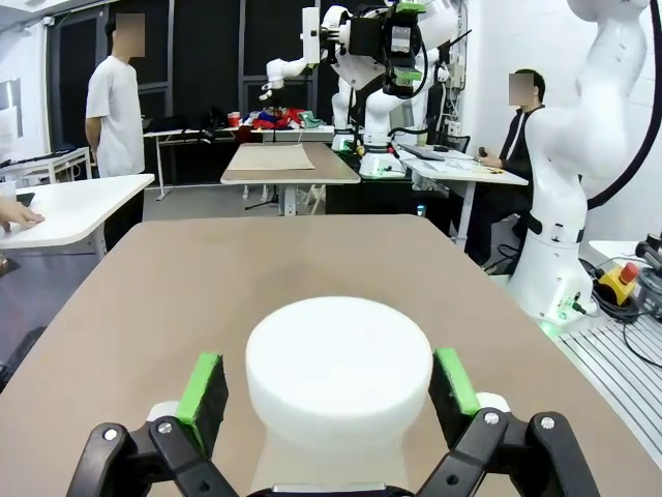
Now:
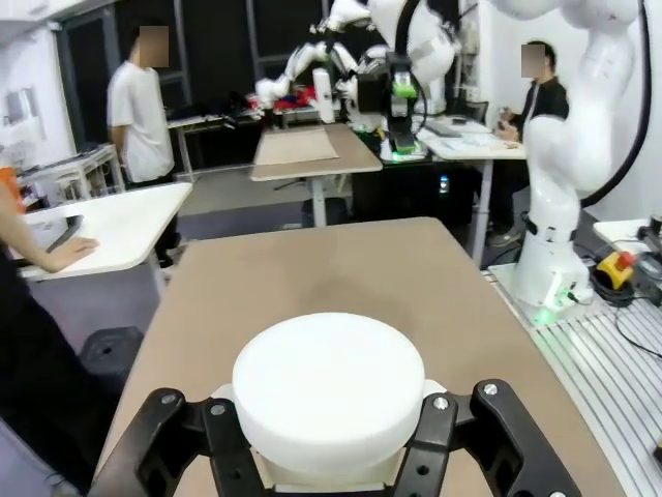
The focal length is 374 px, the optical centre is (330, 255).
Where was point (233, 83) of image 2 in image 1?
[215, 99]
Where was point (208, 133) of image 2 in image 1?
[184, 146]
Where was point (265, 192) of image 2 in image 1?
[236, 210]
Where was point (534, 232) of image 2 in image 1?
[537, 230]
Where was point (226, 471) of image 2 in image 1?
on the gripper
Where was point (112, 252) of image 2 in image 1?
[54, 227]
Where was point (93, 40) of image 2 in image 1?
[82, 40]
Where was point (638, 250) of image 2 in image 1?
[640, 265]
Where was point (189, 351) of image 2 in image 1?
[108, 329]
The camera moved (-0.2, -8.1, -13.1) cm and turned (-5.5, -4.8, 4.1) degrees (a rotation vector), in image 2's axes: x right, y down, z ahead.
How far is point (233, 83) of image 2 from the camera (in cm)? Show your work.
Same point in image 1: (215, 99)
Lens distortion: too large to triangulate
Depth ≈ 410.0 cm
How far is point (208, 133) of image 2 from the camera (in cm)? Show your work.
Same point in image 1: (184, 146)
Lens distortion: too large to triangulate
Depth ≈ 432.7 cm
